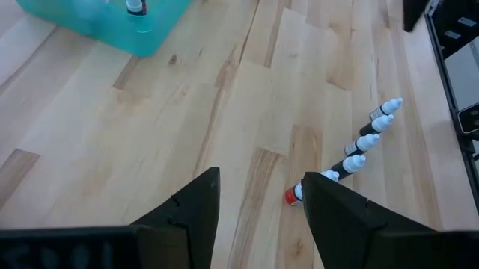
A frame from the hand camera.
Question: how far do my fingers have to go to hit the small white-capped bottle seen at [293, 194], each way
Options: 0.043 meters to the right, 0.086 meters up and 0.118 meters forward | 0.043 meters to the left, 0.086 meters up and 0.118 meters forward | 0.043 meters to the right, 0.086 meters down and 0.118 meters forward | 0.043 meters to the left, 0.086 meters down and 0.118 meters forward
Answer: 0.043 meters to the right, 0.086 meters down and 0.118 meters forward

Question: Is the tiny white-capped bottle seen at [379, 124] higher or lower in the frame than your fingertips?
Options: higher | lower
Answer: higher

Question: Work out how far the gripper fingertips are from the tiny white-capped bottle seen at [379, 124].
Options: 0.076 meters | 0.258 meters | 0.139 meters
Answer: 0.258 meters

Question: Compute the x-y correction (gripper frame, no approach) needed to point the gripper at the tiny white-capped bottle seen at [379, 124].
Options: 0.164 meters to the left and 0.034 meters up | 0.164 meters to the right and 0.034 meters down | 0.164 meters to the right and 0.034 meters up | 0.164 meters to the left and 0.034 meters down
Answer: 0.164 meters to the right and 0.034 meters down

